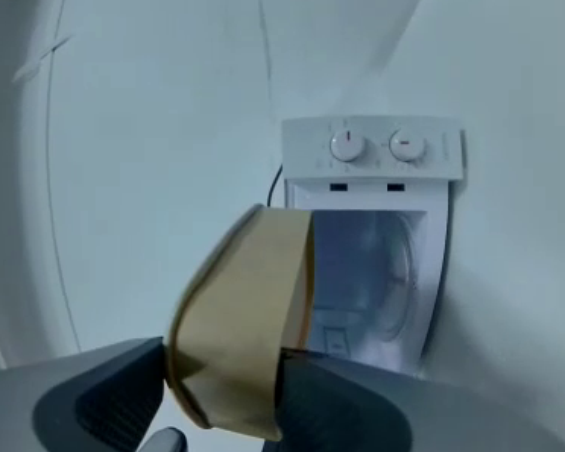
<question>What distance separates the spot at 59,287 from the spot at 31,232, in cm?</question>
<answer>44.9</answer>
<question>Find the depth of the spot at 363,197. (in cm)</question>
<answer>36.5</answer>
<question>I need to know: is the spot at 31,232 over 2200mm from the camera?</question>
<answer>no</answer>
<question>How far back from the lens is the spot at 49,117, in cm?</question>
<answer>77.5</answer>
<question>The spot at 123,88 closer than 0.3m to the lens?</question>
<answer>no</answer>
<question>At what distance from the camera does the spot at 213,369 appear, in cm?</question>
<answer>8.0</answer>
